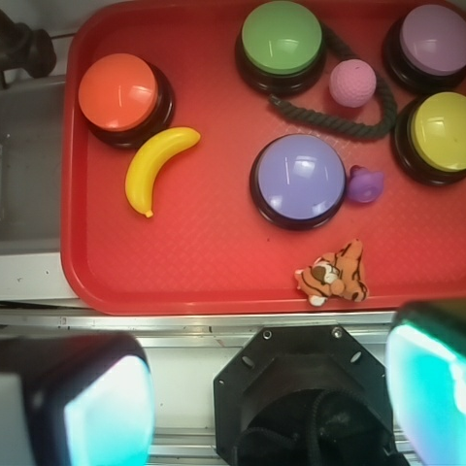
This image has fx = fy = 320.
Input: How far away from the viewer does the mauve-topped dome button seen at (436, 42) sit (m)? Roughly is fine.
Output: 0.27m.
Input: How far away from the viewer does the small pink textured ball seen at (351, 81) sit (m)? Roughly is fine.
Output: 0.26m.
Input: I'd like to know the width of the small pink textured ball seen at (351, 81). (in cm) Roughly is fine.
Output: 4cm.
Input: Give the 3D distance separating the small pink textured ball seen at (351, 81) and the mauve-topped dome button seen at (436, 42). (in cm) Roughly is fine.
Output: 9cm.
